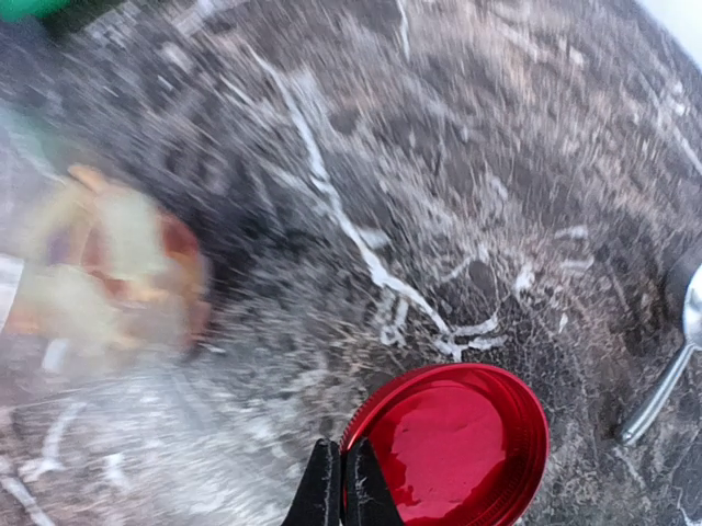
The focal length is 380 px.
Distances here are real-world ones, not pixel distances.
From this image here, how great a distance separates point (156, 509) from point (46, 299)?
0.112m

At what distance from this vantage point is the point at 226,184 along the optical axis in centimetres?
16.4

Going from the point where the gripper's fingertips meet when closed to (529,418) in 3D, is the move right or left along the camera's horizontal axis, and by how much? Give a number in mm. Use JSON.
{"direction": "right", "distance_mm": 59}

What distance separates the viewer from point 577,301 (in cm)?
16.3

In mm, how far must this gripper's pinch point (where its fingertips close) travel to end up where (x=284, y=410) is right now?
61

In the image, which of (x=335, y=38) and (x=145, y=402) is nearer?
(x=145, y=402)

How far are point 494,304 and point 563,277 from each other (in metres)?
0.043

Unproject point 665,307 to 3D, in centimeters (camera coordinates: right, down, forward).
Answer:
(19.4, 2.6, 16.5)

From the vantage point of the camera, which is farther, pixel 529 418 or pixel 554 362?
pixel 554 362

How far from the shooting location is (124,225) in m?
0.099

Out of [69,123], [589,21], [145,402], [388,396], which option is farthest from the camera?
[589,21]

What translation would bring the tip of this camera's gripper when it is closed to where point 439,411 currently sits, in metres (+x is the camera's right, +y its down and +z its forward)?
(0.028, -0.009, 0.008)

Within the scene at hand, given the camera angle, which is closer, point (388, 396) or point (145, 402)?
point (388, 396)

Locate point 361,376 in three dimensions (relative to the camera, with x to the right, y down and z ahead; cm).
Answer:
(0.9, 4.7, 15.3)

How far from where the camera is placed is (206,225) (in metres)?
0.161

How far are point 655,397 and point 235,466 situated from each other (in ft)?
0.686

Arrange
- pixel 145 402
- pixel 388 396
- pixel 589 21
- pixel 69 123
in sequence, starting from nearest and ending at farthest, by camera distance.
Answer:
pixel 388 396 → pixel 145 402 → pixel 69 123 → pixel 589 21

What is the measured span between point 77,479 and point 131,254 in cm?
13.8

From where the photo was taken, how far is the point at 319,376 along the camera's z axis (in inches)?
6.00

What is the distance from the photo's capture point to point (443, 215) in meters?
0.167

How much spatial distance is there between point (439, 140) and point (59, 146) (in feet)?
0.680

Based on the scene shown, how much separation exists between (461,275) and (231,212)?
10.6 cm

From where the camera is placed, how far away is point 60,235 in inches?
3.83

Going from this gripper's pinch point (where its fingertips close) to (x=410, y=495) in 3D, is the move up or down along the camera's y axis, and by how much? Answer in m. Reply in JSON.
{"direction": "down", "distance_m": 0.019}

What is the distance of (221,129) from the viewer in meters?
0.169

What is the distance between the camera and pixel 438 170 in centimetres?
17.0

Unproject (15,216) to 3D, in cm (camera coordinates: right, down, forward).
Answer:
(-18.4, -2.7, 15.7)
